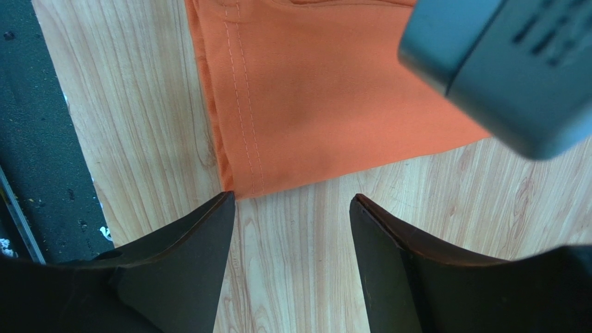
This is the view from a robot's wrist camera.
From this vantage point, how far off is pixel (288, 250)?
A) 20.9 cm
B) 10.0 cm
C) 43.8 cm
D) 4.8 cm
A
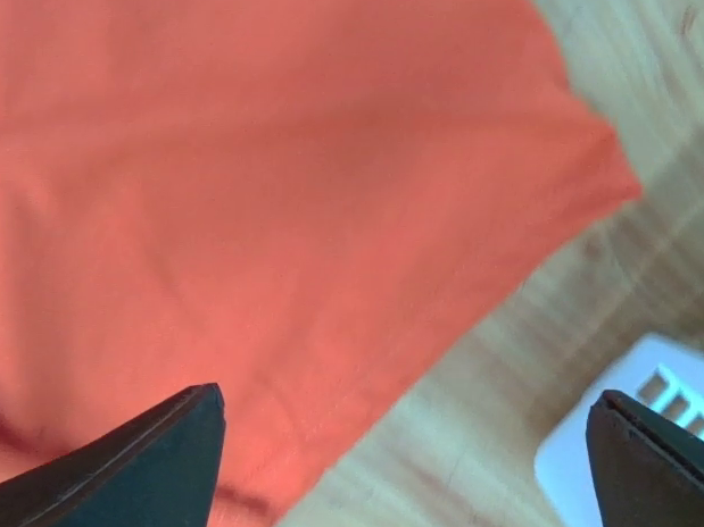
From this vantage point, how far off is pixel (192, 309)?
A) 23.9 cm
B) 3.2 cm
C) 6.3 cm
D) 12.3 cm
A
